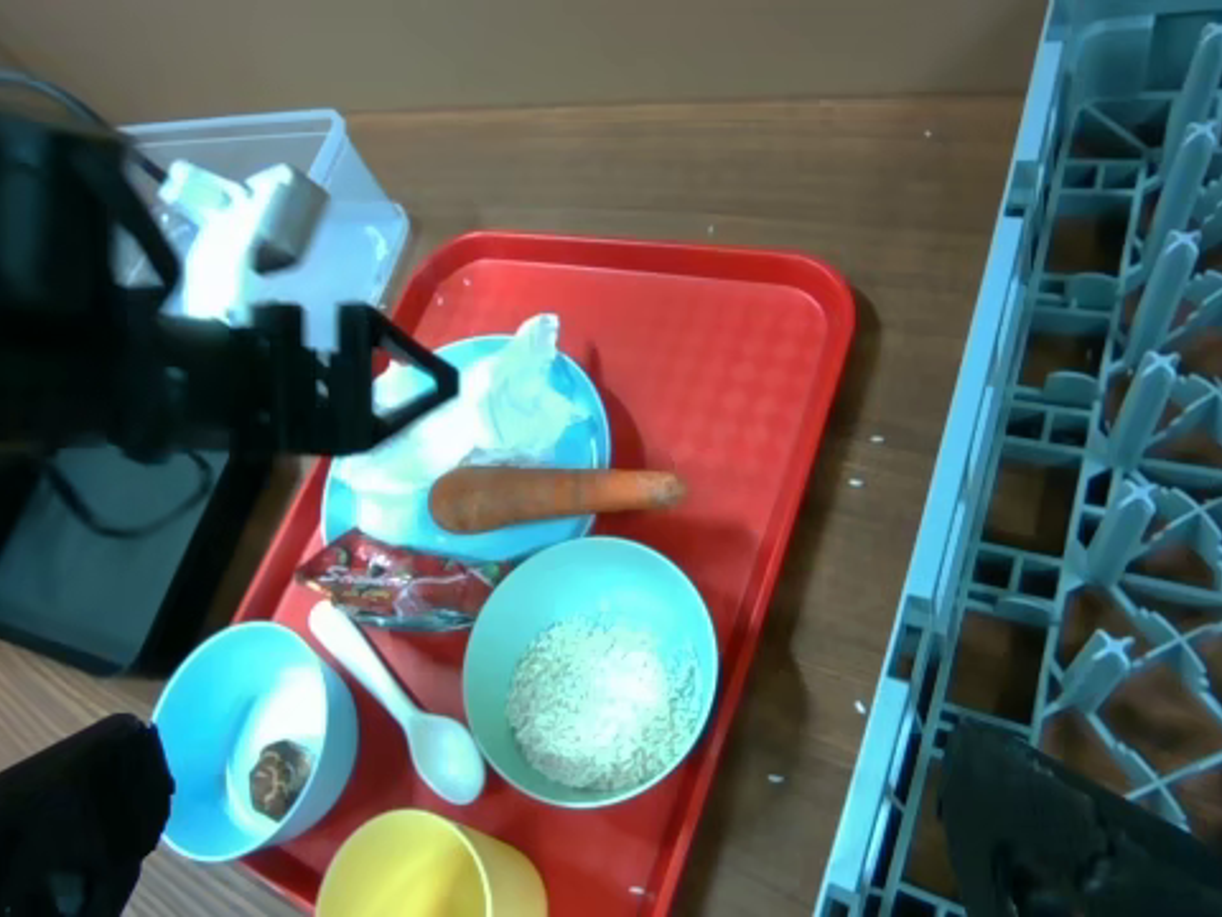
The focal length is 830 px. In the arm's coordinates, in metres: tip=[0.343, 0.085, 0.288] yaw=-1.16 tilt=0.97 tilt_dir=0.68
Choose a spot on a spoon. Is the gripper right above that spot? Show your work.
Spoon: pixel (444, 752)
Where the gripper would land: (805, 863)
Offset right in the picture ≈ -0.167 m
Offset up in the picture ≈ 0.051 m
Picture right, in the arm's axes = (cos(yaw), sin(yaw)) = (cos(-1.16), sin(-1.16)) = (0.399, -0.917)
Picture up, in the arm's axes = (-sin(yaw), cos(yaw)) = (0.917, 0.399)
Move = offset right * picture right + offset up * picture up = -0.167 * (0.399, -0.917) + 0.051 * (0.917, 0.399) = (-0.020, 0.173) m
New position = tip + move = (0.343, 0.085) + (-0.020, 0.173) = (0.323, 0.258) m
Length of the move = sqrt((-0.020)^2 + 0.173^2) = 0.174 m
Lined up (within 0.02 m)? 0.174 >= 0.02, so no
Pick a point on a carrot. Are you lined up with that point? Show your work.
Carrot: pixel (490, 497)
Where the gripper would land: (805, 863)
Offset right in the picture ≈ -0.131 m
Offset up in the picture ≈ 0.170 m
Picture right, in the arm's axes = (cos(yaw), sin(yaw)) = (cos(-1.16), sin(-1.16)) = (0.399, -0.917)
Picture up, in the arm's axes = (-sin(yaw), cos(yaw)) = (0.917, 0.399)
Move = offset right * picture right + offset up * picture up = -0.131 * (0.399, -0.917) + 0.170 * (0.917, 0.399) = (0.104, 0.188) m
New position = tip + move = (0.343, 0.085) + (0.104, 0.188) = (0.447, 0.273) m
Length of the move = sqrt(0.104^2 + 0.188^2) = 0.215 m
Lined up (within 0.02 m)? 0.215 >= 0.02, so no
